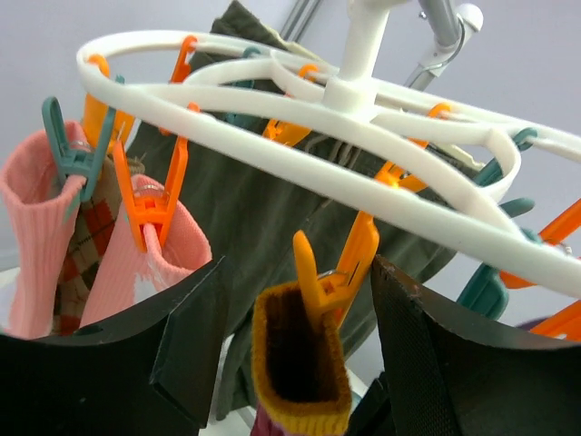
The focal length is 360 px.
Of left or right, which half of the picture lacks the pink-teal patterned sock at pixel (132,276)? right
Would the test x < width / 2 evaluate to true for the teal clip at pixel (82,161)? yes
